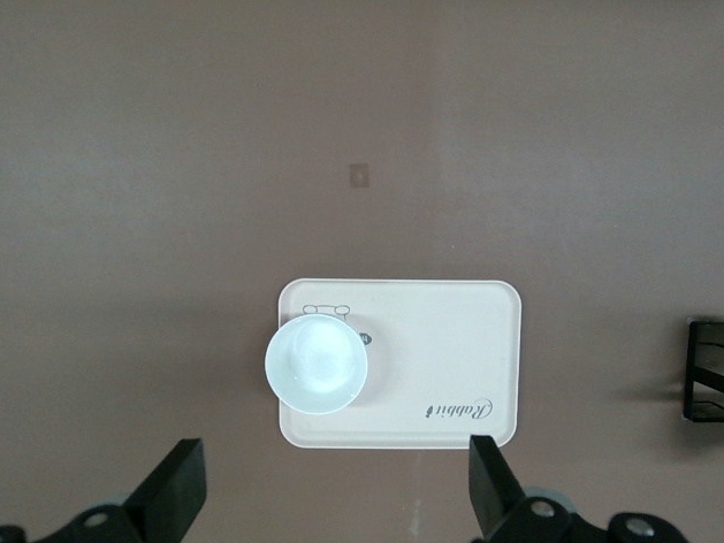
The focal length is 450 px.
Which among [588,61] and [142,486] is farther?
[588,61]

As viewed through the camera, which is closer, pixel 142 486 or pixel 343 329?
pixel 142 486

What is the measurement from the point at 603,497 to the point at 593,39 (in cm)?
59.0

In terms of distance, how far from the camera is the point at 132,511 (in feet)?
0.368

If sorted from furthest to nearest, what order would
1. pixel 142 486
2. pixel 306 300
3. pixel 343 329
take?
pixel 306 300 → pixel 343 329 → pixel 142 486

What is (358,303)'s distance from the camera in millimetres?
569

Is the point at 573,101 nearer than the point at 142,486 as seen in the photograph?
No

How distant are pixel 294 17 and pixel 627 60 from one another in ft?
1.357

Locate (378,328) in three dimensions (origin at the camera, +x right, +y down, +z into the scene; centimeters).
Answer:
(2.1, 7.3, 57.1)

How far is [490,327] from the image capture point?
1.863 feet

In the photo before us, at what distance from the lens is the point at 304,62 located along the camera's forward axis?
0.549 meters

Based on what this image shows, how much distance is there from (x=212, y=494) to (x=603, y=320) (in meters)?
0.563

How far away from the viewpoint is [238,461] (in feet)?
1.922

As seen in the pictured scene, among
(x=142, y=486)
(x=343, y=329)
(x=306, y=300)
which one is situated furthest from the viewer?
(x=306, y=300)

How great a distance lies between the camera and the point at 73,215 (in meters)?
0.566

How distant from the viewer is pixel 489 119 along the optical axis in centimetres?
55.1

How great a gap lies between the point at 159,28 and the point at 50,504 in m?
0.634

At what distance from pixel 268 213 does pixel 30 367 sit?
37.3cm

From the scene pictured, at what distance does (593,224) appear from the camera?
560 millimetres

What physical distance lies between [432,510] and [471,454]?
518 mm

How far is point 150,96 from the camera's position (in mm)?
554

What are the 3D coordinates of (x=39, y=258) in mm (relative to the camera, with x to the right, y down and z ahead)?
(-412, -17, 570)

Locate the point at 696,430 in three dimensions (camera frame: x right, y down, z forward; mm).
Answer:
(443, 211, 577)
